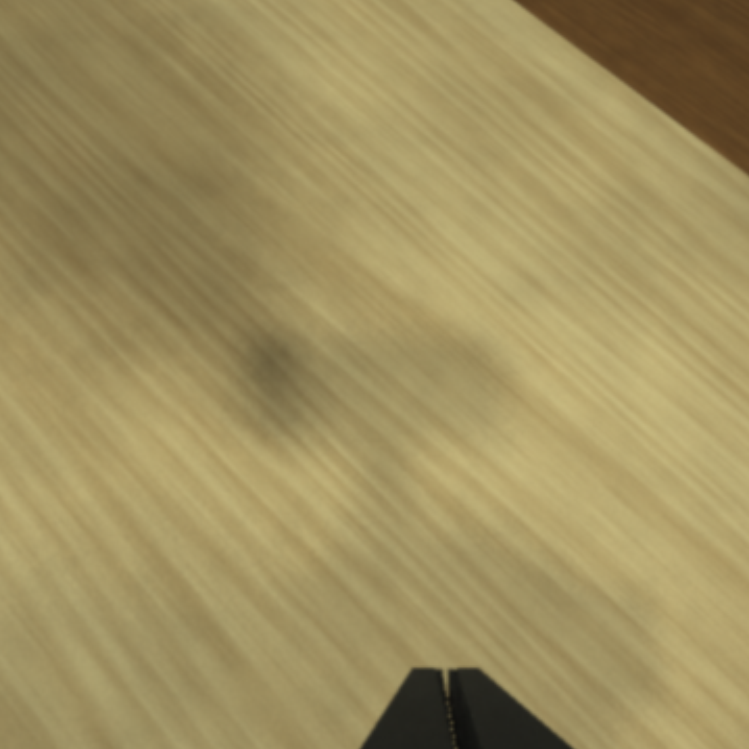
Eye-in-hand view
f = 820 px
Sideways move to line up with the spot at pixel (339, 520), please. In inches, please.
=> Left: 0.8 in.
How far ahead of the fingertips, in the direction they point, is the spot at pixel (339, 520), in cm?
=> Approximately 7.0 cm.
